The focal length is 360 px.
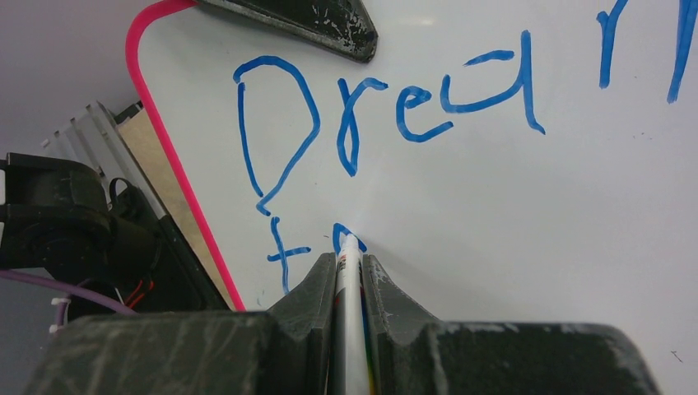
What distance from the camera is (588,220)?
0.17m

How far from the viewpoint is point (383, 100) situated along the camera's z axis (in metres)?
0.16

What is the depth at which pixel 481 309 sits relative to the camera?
191 millimetres

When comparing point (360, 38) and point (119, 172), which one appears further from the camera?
point (119, 172)

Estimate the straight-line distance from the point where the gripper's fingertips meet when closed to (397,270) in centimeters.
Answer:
4.9

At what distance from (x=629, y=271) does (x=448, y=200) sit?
0.10 m

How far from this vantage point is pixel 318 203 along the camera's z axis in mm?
181

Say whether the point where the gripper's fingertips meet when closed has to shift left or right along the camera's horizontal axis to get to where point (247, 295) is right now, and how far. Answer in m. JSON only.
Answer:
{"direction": "left", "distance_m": 0.062}

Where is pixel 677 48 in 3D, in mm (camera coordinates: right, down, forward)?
(125, -60, 137)

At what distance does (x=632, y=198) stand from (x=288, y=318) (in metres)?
0.16

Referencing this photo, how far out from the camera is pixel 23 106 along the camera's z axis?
484mm

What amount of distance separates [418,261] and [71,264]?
28.4cm

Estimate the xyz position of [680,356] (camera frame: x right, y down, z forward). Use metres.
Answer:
(0.171, 0.081, 0.187)

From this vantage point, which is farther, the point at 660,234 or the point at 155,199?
the point at 155,199

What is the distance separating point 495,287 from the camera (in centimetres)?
18.5

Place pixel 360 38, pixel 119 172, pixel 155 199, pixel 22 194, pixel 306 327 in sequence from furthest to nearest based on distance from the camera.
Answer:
pixel 119 172 > pixel 155 199 > pixel 22 194 > pixel 360 38 > pixel 306 327

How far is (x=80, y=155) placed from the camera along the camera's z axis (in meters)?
0.50

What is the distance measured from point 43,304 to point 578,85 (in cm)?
54.3

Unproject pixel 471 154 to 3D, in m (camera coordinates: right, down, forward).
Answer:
(0.053, -0.022, 0.162)

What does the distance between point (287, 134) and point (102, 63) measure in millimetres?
502

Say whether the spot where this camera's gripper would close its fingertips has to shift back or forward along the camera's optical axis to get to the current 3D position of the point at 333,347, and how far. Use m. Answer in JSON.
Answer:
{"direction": "back", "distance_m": 0.057}

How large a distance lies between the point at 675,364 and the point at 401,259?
0.516 feet

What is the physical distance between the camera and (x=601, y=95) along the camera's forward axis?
14.6cm

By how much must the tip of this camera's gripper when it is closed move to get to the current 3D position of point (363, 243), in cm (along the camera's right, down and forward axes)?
(0.6, -0.5, 3.8)

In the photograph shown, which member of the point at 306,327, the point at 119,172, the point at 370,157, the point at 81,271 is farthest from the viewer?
the point at 119,172

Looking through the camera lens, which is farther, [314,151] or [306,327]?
[314,151]

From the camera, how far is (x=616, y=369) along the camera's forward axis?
32 mm
